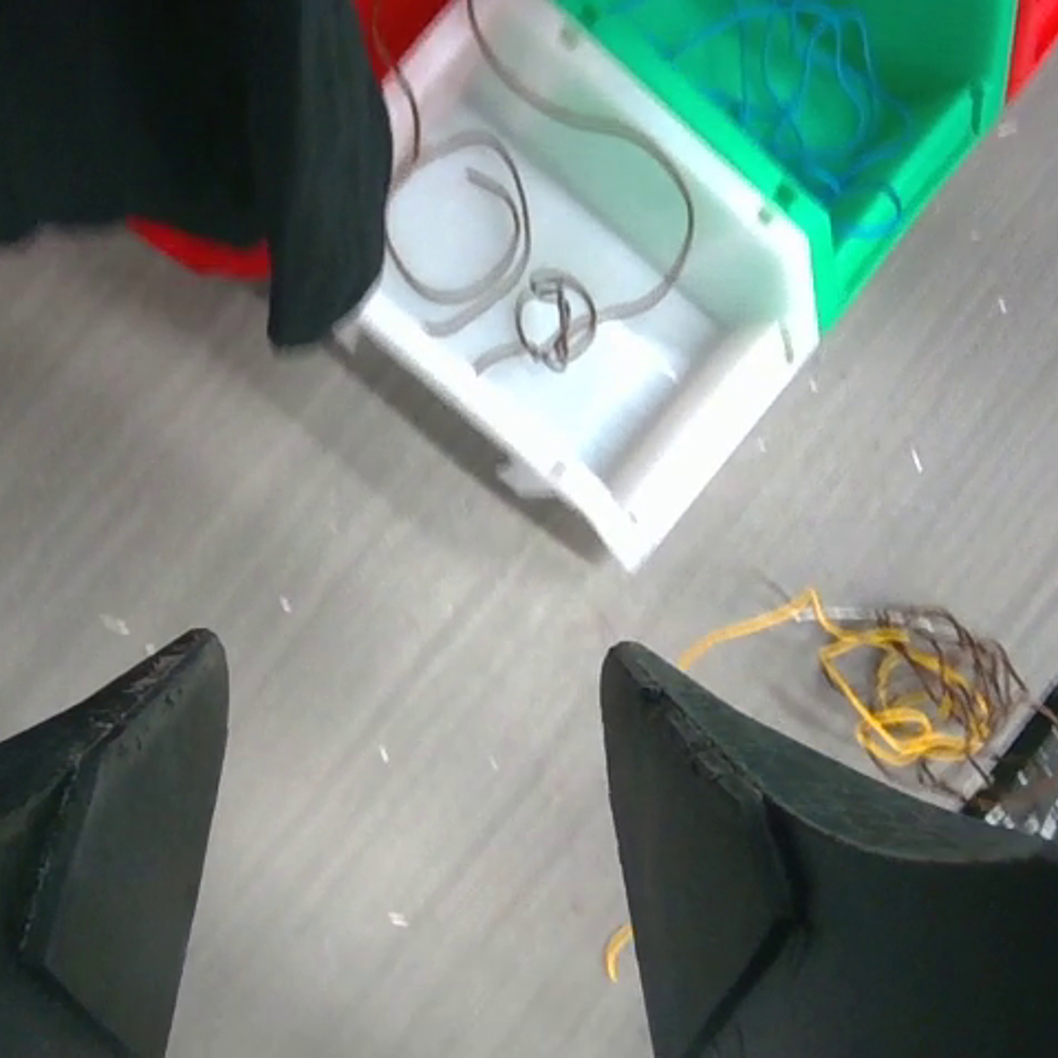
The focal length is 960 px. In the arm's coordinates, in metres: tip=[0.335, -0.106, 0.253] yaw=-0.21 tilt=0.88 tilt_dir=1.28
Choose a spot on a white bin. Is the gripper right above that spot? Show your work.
White bin: pixel (616, 430)
Going straight down, the gripper lands at: (364, 582)
Error right in the picture ≈ 0.103 m
Error up in the picture ≈ 0.062 m
Picture right, in the arm's axes = (cos(yaw), sin(yaw)) = (cos(-0.21), sin(-0.21)) = (0.978, -0.208)
Picture up, in the arm's axes = (-sin(yaw), cos(yaw)) = (0.208, 0.978)
Move = error right × picture right + error up × picture up = 0.103 × (0.978, -0.208) + 0.062 × (0.208, 0.978) = (0.114, 0.039) m
Goal = tip + move = (0.335, -0.106) + (0.114, 0.039) = (0.449, -0.067) m
Distance to move = √(0.114² + 0.039²) = 0.120 m
Lined up (within 0.02 m)? 0.120 ≥ 0.02, so no
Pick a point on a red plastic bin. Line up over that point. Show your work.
Red plastic bin: pixel (1026, 56)
Going straight down, the gripper lands at: (364, 582)
Error right in the picture ≈ 0.254 m
Error up in the picture ≈ 0.204 m
Picture right, in the arm's axes = (cos(yaw), sin(yaw)) = (cos(-0.21), sin(-0.21)) = (0.978, -0.208)
Picture up, in the arm's axes = (-sin(yaw), cos(yaw)) = (0.208, 0.978)
Move = error right × picture right + error up × picture up = 0.254 × (0.978, -0.208) + 0.204 × (0.208, 0.978) = (0.291, 0.147) m
Goal = tip + move = (0.335, -0.106) + (0.291, 0.147) = (0.626, 0.041) m
Distance to move = √(0.291² + 0.147²) = 0.326 m
Lined up to begin with (within 0.02 m)? 0.326 ≥ 0.02, so no
